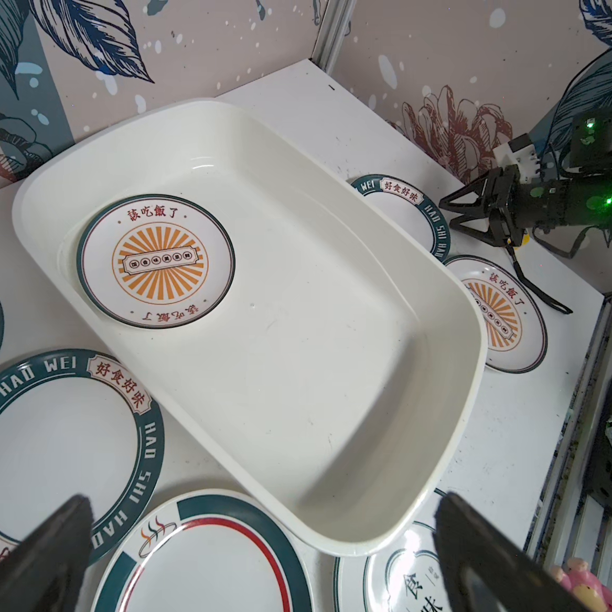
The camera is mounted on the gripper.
[request] Before approaching the lettered plate at <204, 569>, how far must I move horizontally and vertically to be lined up? (in centimetres) Return JSON. Positive means right and up.
[reply] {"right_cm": -5.1, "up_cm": -23.9}
[request] Tool tip moves 20 centimeters along its heading. Still short of the lettered plate at <204, 569> afterwards? Return JSON.
[reply] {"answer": false}
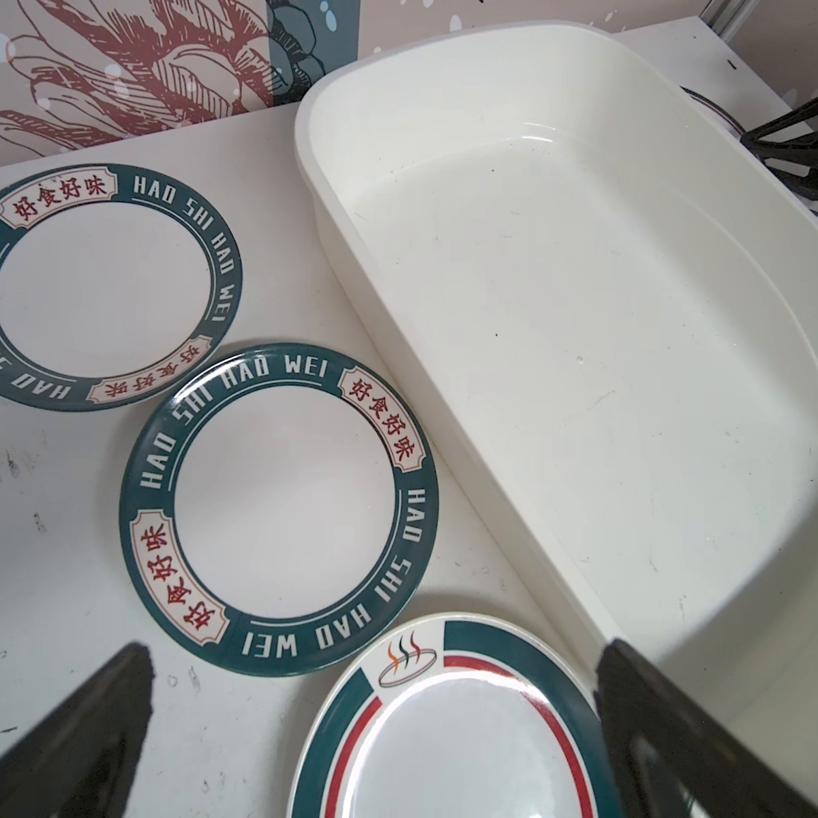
[request] Tool tip moves 8 centimeters along its heading. Still short of the lettered plate at <279, 506> afterwards? Return JSON.
[reply] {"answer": true}
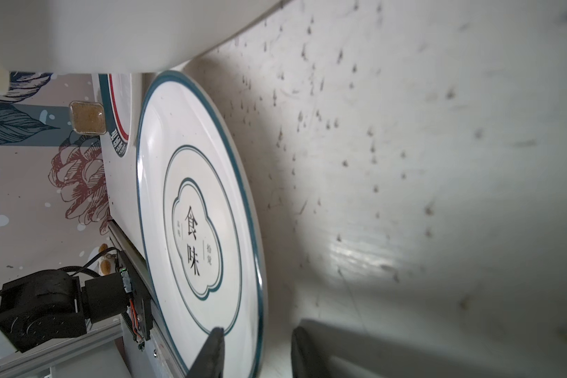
[request] Tool tip moves 10 centimeters along its heading. Still short of the white plate at <199, 224> afterwards? Return JSON.
[reply] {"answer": false}
